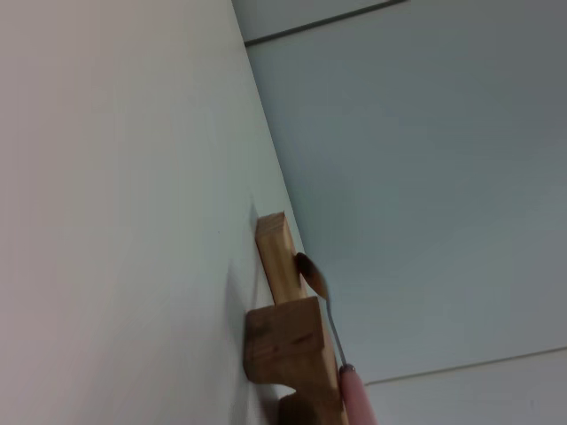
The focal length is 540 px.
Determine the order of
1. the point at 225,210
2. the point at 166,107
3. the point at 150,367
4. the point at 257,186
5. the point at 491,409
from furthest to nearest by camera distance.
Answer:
the point at 491,409, the point at 257,186, the point at 225,210, the point at 166,107, the point at 150,367

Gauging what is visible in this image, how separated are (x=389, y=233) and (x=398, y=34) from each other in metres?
0.185

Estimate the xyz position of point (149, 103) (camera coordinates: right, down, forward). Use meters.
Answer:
(-0.037, -0.032, 0.156)

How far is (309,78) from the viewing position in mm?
459

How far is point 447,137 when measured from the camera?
479 mm

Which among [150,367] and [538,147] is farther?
[538,147]

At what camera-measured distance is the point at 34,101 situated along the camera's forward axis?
0.311 feet

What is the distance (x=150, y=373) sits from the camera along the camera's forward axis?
0.113 m

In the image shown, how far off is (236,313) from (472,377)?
1.615 feet

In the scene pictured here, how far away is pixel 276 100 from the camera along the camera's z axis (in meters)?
0.468

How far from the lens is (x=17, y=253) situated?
0.080m

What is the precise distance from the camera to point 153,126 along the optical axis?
0.155m

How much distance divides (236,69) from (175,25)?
0.144m

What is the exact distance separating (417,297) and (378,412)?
16.6 centimetres

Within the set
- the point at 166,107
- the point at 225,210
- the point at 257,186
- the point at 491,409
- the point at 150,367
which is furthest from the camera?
the point at 491,409

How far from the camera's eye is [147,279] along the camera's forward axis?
124 millimetres

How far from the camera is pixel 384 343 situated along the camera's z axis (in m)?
0.589

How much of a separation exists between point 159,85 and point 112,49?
0.033m

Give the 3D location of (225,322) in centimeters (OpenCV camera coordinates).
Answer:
(-1.7, 3.6, 17.9)

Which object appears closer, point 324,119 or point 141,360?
point 141,360

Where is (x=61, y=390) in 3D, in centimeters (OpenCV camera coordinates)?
(-3.3, 2.7, 8.3)

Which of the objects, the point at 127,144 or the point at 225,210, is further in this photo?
the point at 225,210
